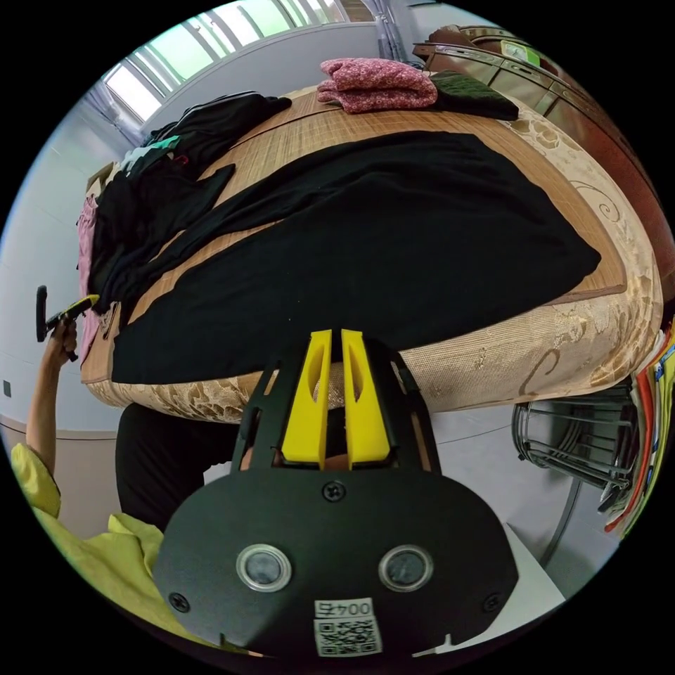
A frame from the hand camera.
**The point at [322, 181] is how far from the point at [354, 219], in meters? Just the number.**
0.120

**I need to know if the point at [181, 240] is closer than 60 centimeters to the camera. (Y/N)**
Y

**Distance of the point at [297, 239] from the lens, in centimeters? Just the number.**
24.3

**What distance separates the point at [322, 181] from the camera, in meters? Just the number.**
0.256

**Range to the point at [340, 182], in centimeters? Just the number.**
23.2

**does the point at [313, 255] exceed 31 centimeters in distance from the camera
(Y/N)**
N

